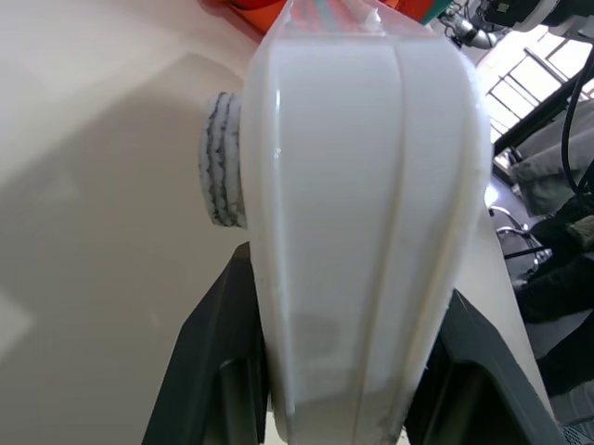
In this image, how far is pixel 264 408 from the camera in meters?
0.067

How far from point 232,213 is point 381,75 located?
0.034 metres

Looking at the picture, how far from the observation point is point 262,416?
0.066 metres

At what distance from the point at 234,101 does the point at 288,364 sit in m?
0.048

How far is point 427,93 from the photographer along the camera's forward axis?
0.057m

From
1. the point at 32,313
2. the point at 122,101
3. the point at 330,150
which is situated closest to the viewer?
the point at 330,150

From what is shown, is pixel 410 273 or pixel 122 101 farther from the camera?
pixel 122 101

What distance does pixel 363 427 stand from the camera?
0.067 metres

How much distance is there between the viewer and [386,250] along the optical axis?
57mm

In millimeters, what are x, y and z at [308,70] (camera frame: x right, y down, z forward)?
(2, -24, 58)

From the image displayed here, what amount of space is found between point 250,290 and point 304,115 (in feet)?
0.110

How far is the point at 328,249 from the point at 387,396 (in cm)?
2.8

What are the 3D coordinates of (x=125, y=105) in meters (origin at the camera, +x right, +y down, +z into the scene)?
(-0.084, -0.058, 0.179)

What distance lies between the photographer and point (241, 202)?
0.065 meters

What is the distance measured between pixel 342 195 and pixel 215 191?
24 millimetres

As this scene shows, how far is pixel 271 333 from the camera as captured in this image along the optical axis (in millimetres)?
60

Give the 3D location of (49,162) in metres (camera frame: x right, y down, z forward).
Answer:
(-0.094, -0.023, 0.138)

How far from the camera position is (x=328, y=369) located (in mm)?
60

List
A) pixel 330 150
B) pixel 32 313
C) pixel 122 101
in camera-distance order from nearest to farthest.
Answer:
pixel 330 150
pixel 32 313
pixel 122 101

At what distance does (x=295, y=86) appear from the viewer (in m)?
0.058

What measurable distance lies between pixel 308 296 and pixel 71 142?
0.139 metres

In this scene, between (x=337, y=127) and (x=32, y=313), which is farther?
(x=32, y=313)

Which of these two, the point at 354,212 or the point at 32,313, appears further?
the point at 32,313
